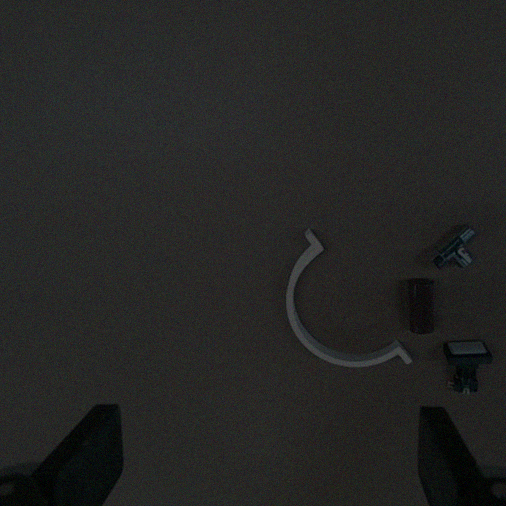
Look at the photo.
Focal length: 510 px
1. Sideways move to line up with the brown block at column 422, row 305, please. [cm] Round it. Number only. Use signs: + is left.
-15
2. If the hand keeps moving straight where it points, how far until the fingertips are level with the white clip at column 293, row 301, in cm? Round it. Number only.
45
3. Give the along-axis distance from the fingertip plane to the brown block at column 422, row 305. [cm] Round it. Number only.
42
